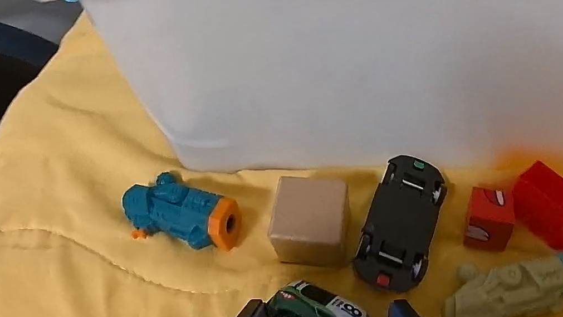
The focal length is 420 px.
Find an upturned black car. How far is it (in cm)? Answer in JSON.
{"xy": [402, 223], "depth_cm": 18.0}
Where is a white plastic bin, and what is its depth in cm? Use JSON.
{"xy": [372, 43], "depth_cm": 13.5}
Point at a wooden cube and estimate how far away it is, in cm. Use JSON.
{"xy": [309, 227], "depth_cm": 16.8}
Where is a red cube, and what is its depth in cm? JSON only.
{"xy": [488, 220], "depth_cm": 17.4}
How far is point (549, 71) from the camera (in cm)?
13.9
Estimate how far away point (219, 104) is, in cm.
16.6
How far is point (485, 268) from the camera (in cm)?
18.1
